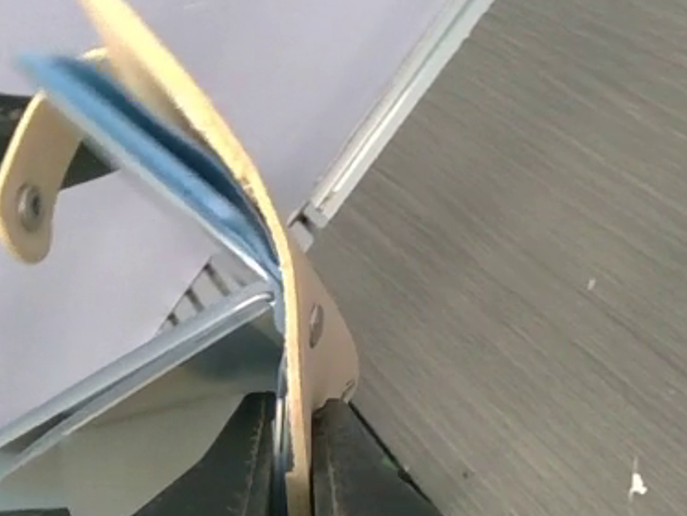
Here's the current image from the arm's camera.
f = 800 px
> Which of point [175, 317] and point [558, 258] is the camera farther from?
Point [175, 317].
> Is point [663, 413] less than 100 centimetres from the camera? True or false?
True.
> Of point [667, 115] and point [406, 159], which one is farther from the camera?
Point [406, 159].
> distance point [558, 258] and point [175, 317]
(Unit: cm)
37.4 centimetres.
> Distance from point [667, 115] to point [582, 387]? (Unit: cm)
17.2 centimetres.
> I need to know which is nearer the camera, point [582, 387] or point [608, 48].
Point [582, 387].
